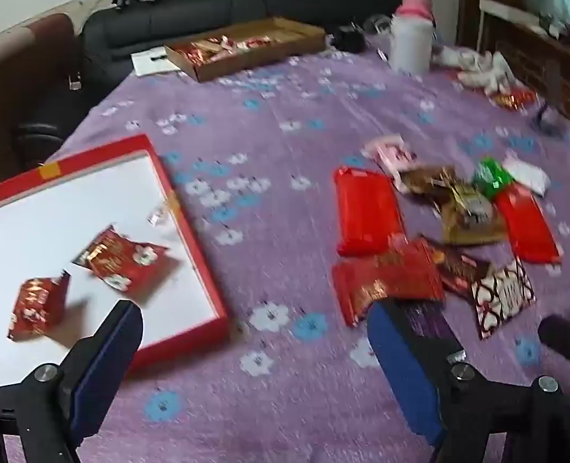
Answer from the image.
I need the actual distance from the spot at pixel (217, 88) to the spot at pixel (132, 155), not the on-screen one. Give it in mm. A rough figure will do. -> Around 235mm.
Which one is farther, camera-wise: the spot at pixel (217, 88) or the spot at pixel (342, 257)? -> I think the spot at pixel (217, 88).
From the camera's point of view, is the spot at pixel (519, 291) or the spot at pixel (146, 105) farther away? -> That's the spot at pixel (146, 105).
Need depth of the spot at pixel (153, 238) from the camera. Give it in mm. A rough figure will do. -> 269mm from the camera.
Depth to the spot at pixel (132, 155), please. Give it in mm. A rough figure will do. -> About 349mm from the camera.
Find the distance between the spot at pixel (219, 353) and the camera. Give it in mm. A rough figure will do. -> Somewhere near 202mm.
Estimate how far the spot at pixel (342, 257) lies from the spot at pixel (153, 238) in the physical scene. Give it in mm. A rough figure will do. -> roughly 158mm
If you stretched a string from the spot at pixel (519, 291) straight to the spot at pixel (146, 105), how long would it be (mm)? A rough figure will do. -> Straight line: 540mm.
